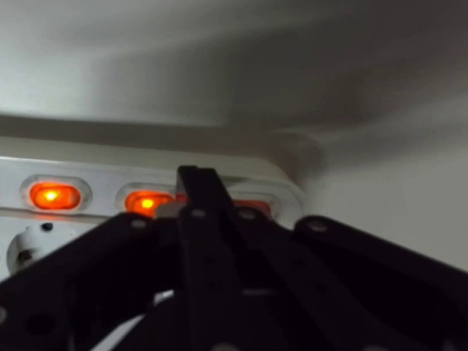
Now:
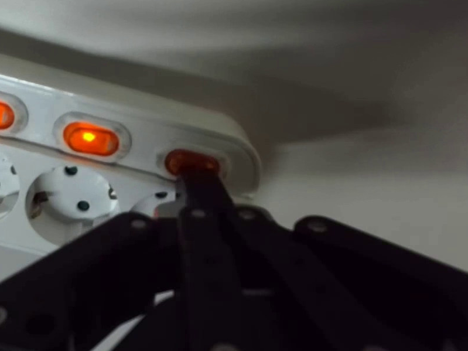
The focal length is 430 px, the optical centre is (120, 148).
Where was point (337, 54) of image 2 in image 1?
[358, 87]
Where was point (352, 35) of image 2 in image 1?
[368, 68]
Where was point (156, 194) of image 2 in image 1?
hidden
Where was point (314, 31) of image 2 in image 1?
[333, 71]
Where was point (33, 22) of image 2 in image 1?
[82, 109]
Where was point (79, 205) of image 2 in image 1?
hidden
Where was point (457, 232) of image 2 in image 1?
out of view
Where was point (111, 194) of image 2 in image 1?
hidden
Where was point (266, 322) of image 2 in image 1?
on the gripper
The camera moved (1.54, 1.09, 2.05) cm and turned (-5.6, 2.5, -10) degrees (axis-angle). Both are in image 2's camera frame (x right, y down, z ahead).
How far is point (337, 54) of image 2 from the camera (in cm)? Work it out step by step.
In image 1: (358, 87)
Lens distortion: small
Corrected for the turn = (358, 87) rotated by (5.6, -2.5, 10) degrees = (348, 86)
Parallax in y = 86 - 54 = 32 px
Pixels from centre = 86 - 148 = -62 px
Depth = (focal length * move down - pixels from centre * move ahead) / parallax = (430 * 1.09 - (-62) * 2.05) / 32 = (468.7 - (-127.1)) / 32 = 595.8 / 32 = 18.6 cm
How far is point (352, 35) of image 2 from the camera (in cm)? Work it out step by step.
In image 1: (368, 68)
Lens distortion: small
Corrected for the turn = (368, 68) rotated by (5.6, -2.5, 10) degrees = (361, 69)
Parallax in y = 69 - 35 = 34 px
Pixels from centre = 69 - 148 = -79 px
Depth = (focal length * move down - pixels from centre * move ahead) / parallax = (430 * 1.09 - (-79) * 2.05) / 34 = (468.7 - (-161.95)) / 34 = 630.65 / 34 = 18.5 cm
